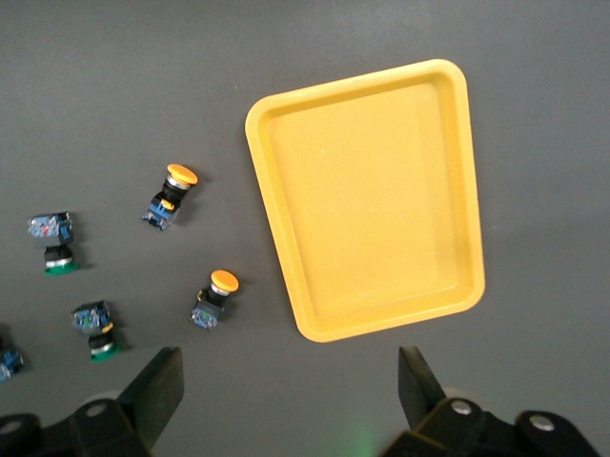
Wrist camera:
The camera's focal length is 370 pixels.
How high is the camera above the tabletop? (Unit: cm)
It's 48.3 cm up.
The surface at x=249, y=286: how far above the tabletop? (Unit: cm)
Its height is 0.0 cm.
